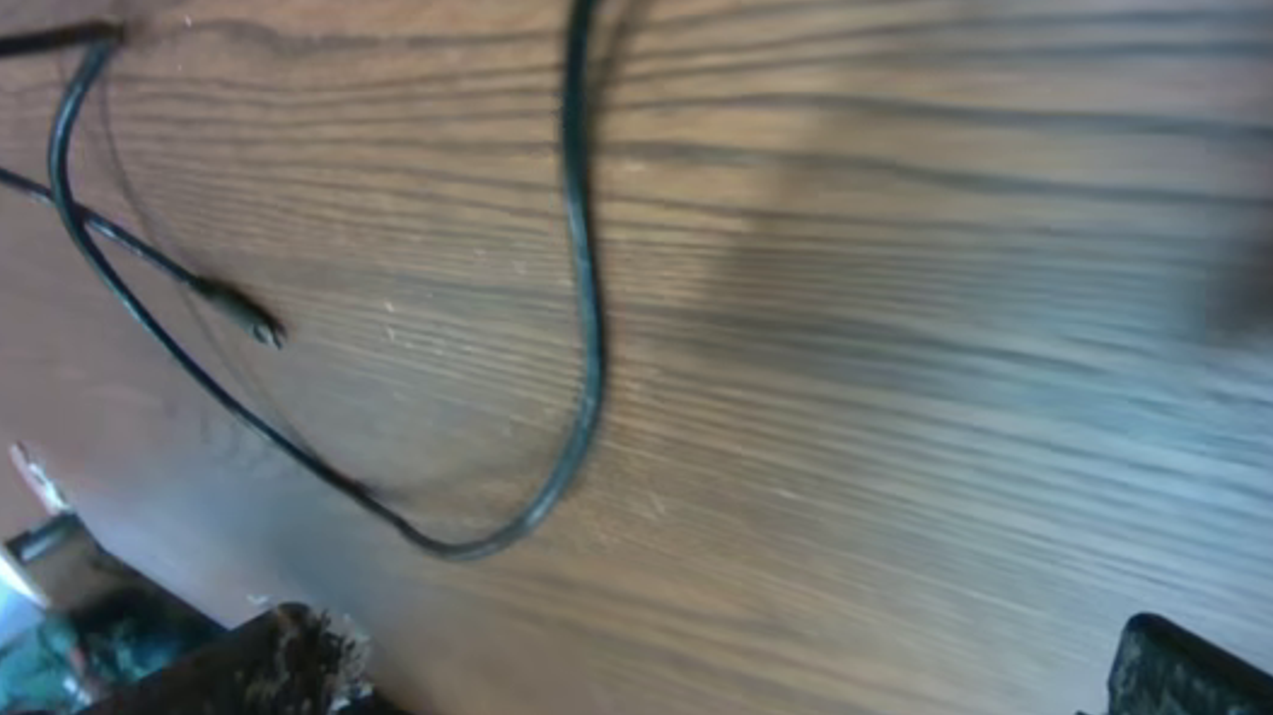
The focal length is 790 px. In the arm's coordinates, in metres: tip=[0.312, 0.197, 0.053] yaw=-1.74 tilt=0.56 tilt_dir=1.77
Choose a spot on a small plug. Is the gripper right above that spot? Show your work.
Small plug: pixel (228, 300)
Spot straight below the gripper: (920, 382)
Error right in the image ≈ -0.248 m
Error up in the image ≈ -0.058 m, after correcting for the viewing angle (in raw pixels, the point is above the landing spot)
Image right, in the arm's axes = (cos(yaw), sin(yaw)) = (cos(-1.74), sin(-1.74)) = (-0.168, -0.986)
Image up, in the arm's axes = (-sin(yaw), cos(yaw)) = (0.986, -0.168)
Move = error right · image right + error up · image up = -0.248 · (-0.168, -0.986) + (-0.058) · (0.986, -0.168) = (-0.016, 0.254) m
Goal = tip + move = (0.312, 0.197) + (-0.016, 0.254) = (0.296, 0.451) m
Distance to move = √((-0.016)² + 0.254²) = 0.255 m
Lined up (within 0.02 m)? 0.255 ≥ 0.02, so no
